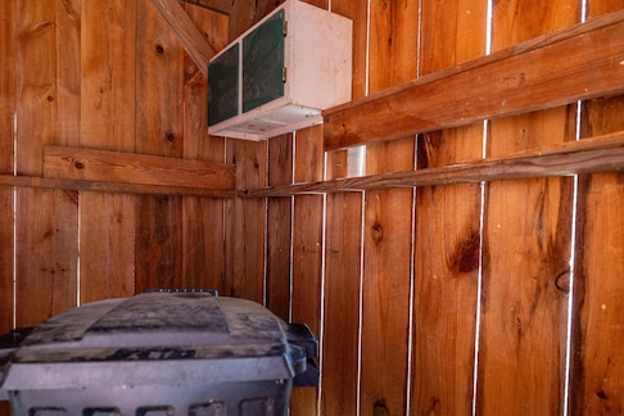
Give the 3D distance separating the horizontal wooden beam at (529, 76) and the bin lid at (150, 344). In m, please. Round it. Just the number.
1.2
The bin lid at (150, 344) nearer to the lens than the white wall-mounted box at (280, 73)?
Yep
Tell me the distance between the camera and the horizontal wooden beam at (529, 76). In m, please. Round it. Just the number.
1.4
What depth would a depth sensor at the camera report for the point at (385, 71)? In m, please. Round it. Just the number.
1.9
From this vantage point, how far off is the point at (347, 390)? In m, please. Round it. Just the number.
2.1
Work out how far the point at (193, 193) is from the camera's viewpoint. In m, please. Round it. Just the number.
2.6
